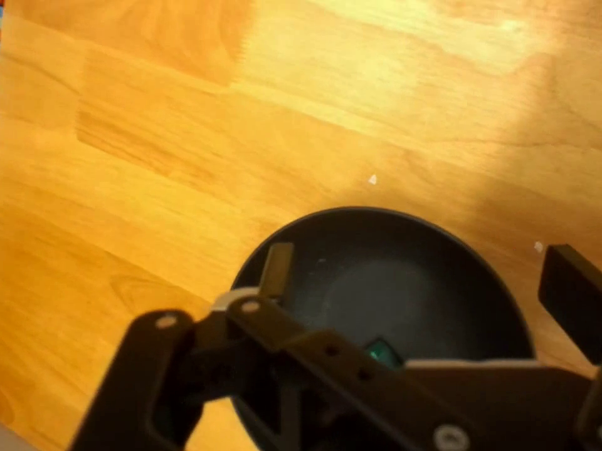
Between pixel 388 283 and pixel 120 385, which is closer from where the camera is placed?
pixel 120 385

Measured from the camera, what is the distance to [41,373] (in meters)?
0.44

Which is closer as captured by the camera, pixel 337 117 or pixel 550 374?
pixel 550 374

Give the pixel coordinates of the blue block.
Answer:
[383,351]

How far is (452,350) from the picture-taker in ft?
0.92

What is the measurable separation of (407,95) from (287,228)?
0.364 feet

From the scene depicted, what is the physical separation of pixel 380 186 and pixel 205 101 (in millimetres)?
141

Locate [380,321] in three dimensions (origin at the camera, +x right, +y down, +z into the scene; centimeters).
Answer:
(5.2, 6.3, 29.8)

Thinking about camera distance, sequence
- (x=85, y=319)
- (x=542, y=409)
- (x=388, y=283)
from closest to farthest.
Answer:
(x=542, y=409), (x=388, y=283), (x=85, y=319)

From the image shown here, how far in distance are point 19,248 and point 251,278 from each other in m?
0.28

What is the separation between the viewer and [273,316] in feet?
0.36

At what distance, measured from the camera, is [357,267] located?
298 millimetres

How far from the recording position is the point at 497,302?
229 millimetres

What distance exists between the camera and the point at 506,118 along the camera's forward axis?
0.828 feet

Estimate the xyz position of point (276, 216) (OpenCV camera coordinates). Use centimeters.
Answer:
(-1.6, -0.6, 32.1)

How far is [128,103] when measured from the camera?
0.36 m

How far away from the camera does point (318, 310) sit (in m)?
0.31
